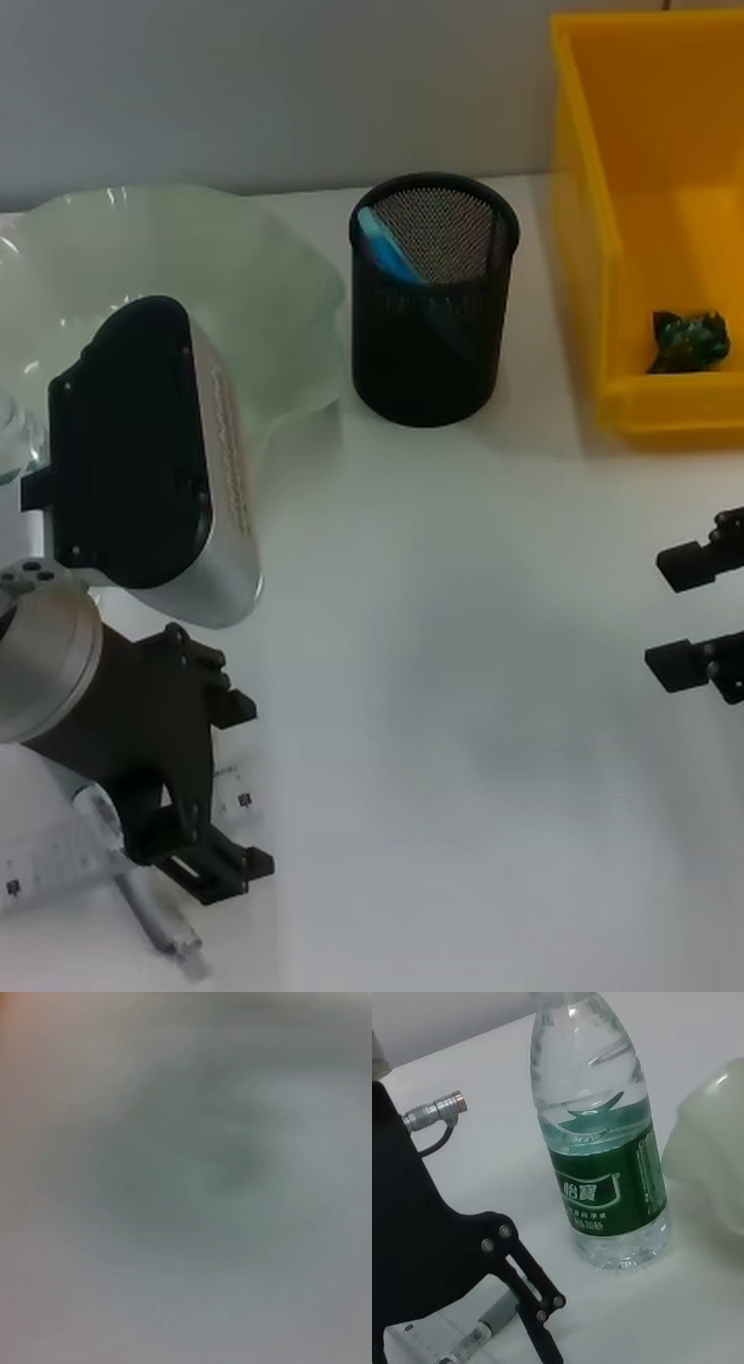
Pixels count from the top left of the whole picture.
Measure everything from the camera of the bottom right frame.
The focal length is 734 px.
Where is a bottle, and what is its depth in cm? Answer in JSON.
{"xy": [601, 1128], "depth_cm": 37.5}
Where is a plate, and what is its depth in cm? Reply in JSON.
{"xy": [743, 1212], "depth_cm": 41.1}
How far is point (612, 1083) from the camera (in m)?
0.37
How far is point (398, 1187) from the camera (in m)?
0.29
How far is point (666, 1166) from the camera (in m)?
0.41
